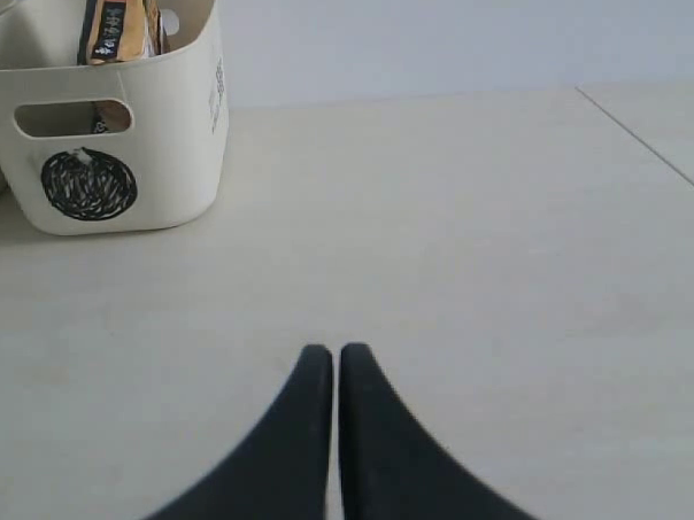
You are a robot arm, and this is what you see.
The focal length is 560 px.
1. Is the gap between the camera and point column 608, row 488 smaller than 20 inches?
(A) Yes
(B) No
(A) Yes
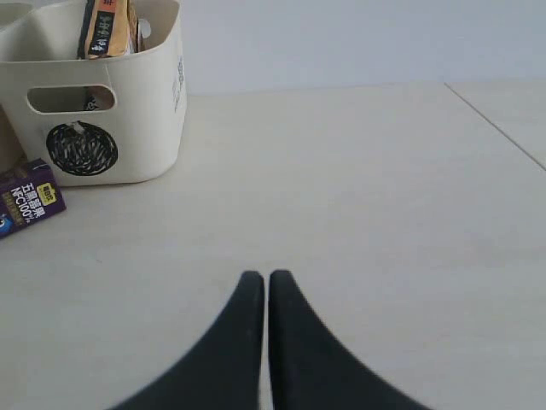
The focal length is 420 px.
2. Is the gap between the camera and point column 523, row 219 smaller than 10 inches?
(A) Yes
(B) No
(B) No
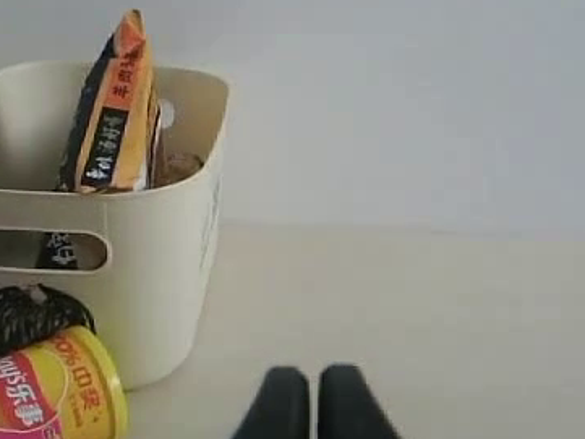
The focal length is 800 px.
3. Is the gap between the camera and point column 407, row 20 smaller than 18 inches?
(A) No
(B) Yes
(A) No
